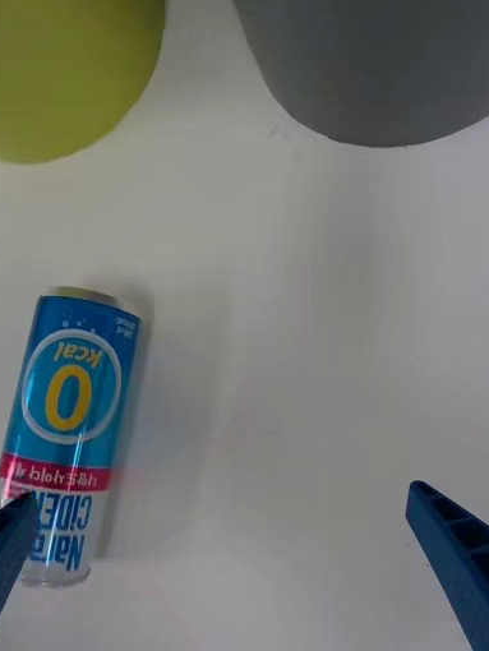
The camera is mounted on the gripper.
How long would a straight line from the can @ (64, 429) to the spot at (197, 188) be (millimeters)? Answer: 152 mm
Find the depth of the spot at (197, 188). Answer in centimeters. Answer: 28.8 cm
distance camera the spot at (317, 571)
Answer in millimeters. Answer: 226 mm
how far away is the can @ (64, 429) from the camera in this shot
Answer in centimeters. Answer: 21.7 cm
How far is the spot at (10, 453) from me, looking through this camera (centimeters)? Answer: 21.6 cm
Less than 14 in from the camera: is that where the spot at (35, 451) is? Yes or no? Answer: Yes
